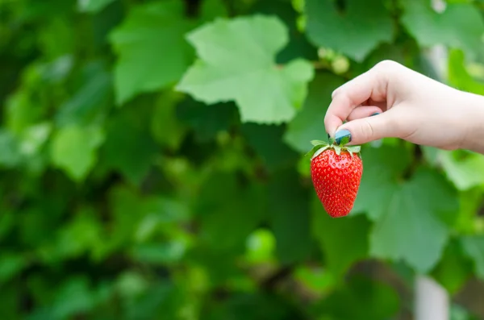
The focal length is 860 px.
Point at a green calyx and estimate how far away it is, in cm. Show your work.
Pixel: (332, 146)
Endpoints: (311, 148), (360, 148)
Apparent size = 360 - 311 = 49 px
Actual size ≈ 3.4 cm
Distance from the camera = focal length × actual size / apparent size = 860 × 3.4 / 49 = 59.7 cm
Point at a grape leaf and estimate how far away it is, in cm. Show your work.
Pixel: (246, 68)
Endpoints: (188, 39), (304, 96)
Apparent size = √((304 - 188)² + (96 - 39)²) = 129 px
Actual size ≈ 13.0 cm
Distance from the camera = focal length × actual size / apparent size = 860 × 13.0 / 129 = 86.7 cm
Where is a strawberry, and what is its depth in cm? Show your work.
Pixel: (335, 176)
Endpoints: (331, 140), (340, 216)
Apparent size = √((340 - 331)² + (216 - 140)²) = 77 px
Actual size ≈ 5.3 cm
Distance from the camera = focal length × actual size / apparent size = 860 × 5.3 / 77 = 59.2 cm
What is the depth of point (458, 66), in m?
0.970
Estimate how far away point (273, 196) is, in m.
1.163
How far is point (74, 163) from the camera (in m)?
1.114
